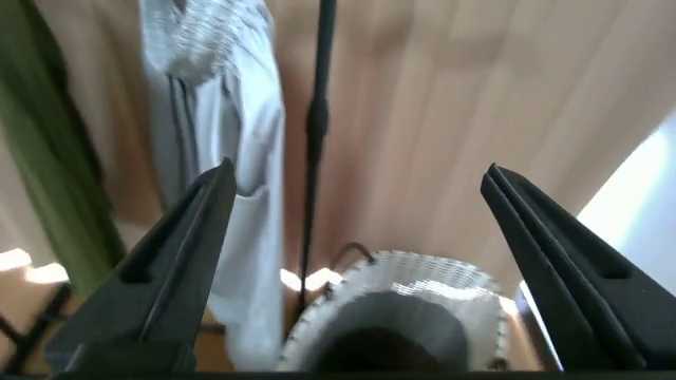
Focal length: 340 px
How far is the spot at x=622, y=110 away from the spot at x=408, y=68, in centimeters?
47.6 cm.
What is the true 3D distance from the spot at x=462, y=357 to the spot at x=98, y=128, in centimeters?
97.5 cm.
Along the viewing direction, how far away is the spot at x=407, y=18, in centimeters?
65.9 cm.
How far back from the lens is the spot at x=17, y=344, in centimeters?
86.8 cm.
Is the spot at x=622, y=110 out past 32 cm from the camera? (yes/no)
Yes.
